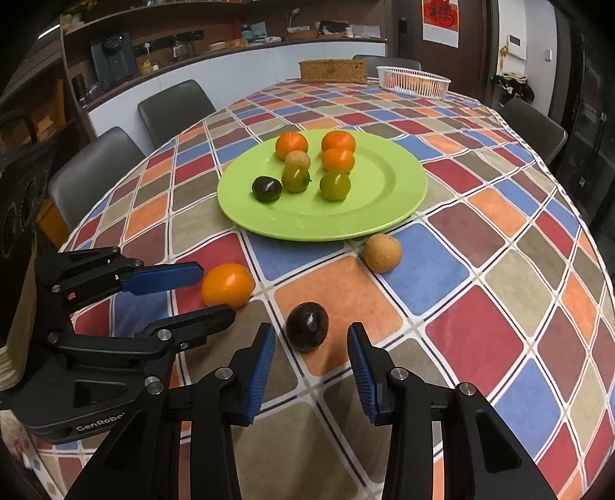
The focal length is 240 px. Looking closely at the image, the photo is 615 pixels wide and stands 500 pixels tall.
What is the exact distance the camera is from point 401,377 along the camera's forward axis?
7.5cm

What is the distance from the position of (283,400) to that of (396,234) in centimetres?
14.8

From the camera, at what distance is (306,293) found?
0.158 metres

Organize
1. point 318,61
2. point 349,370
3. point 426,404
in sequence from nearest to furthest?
1. point 426,404
2. point 349,370
3. point 318,61

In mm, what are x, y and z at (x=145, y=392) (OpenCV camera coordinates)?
(-59, 45, 60)

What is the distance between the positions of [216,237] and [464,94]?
2.422 meters

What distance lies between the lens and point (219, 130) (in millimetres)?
407

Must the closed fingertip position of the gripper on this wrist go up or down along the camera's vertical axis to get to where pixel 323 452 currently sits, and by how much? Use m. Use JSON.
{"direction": "down", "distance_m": 0.062}

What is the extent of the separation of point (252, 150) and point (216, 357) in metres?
0.243

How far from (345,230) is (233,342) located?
0.352 ft

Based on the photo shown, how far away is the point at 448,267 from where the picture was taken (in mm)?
160

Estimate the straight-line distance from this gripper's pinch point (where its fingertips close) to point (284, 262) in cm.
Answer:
6.3

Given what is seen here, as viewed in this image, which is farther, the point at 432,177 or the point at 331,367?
the point at 432,177

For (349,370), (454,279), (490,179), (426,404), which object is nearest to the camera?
(426,404)

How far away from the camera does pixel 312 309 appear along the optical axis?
5.01 inches

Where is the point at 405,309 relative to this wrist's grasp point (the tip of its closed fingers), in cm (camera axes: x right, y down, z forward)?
(6.0, -0.8, 1.5)

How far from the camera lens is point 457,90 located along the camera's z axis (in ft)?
4.554

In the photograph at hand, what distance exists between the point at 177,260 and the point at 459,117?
0.646 meters

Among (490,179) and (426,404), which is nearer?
(426,404)

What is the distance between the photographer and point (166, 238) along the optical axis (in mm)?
210

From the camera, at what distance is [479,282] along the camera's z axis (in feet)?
0.490

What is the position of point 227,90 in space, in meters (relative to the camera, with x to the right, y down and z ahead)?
(-0.498, -1.038, 1.063)

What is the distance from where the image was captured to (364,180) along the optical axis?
22.7cm

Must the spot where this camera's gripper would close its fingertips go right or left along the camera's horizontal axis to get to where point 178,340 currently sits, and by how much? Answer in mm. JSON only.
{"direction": "left", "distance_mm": 65}

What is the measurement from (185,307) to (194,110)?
1081 millimetres

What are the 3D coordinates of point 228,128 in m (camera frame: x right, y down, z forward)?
(-0.167, -0.277, 0.405)
